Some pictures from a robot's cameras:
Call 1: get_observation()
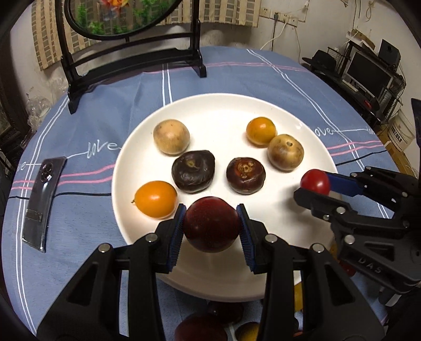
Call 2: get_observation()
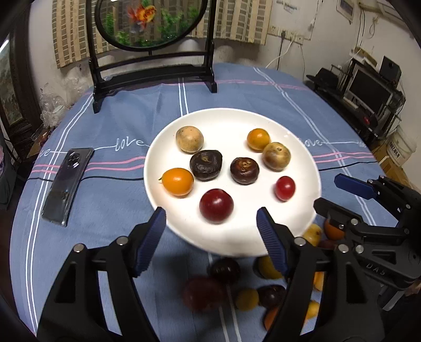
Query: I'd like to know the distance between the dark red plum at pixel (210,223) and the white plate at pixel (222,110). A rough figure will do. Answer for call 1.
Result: Around 18 centimetres
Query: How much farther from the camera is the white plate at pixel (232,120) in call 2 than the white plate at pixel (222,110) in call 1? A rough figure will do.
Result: 7 centimetres
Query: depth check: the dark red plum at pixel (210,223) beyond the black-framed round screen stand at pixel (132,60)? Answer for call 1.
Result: No
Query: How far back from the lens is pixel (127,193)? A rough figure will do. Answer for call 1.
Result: Around 14 centimetres
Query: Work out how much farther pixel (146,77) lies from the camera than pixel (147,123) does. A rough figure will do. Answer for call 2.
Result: Around 9 centimetres
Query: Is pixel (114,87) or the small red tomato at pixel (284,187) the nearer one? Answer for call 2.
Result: The small red tomato at pixel (284,187)
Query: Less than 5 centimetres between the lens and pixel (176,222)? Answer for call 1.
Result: No
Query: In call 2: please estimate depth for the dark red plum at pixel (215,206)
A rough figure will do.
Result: Around 17 centimetres
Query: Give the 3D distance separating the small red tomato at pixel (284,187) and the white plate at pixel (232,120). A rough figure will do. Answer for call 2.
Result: Around 16 centimetres
